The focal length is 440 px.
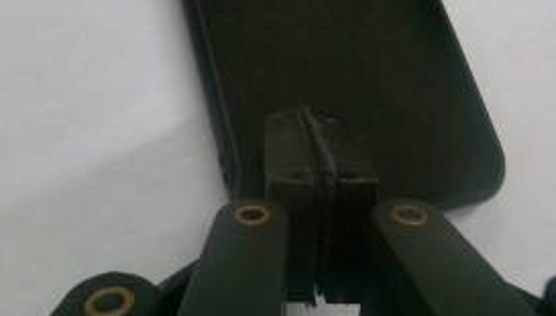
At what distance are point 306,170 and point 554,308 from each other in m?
0.041

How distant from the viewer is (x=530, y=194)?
13.9cm

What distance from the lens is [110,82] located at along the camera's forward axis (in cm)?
10.9

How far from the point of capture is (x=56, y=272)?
0.094 metres

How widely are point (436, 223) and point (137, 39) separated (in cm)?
8.7

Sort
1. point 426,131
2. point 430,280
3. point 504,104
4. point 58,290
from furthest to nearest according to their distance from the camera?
point 504,104 → point 426,131 → point 58,290 → point 430,280

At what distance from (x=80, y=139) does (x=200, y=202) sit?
1.28 inches

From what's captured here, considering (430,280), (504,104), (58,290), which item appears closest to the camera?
(430,280)

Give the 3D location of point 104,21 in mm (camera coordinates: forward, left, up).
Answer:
(114, 46, 36)

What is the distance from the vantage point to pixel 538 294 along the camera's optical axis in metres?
0.129

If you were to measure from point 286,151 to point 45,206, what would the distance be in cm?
5.6

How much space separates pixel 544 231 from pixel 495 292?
0.313 ft

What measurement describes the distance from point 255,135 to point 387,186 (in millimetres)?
35

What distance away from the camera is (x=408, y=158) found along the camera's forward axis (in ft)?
0.382

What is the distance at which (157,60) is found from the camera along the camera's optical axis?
11.5 centimetres

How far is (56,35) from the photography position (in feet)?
0.356

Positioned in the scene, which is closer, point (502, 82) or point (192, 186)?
point (192, 186)

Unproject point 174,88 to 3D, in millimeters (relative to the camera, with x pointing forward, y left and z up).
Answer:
(114, 27, 18)

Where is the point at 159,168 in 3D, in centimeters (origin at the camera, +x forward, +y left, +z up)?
(10.7, 2.9, -0.2)

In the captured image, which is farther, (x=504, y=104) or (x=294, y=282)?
(x=504, y=104)

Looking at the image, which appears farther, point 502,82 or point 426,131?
point 502,82

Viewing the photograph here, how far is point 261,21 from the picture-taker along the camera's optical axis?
11.6 cm

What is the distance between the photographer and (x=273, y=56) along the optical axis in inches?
4.46
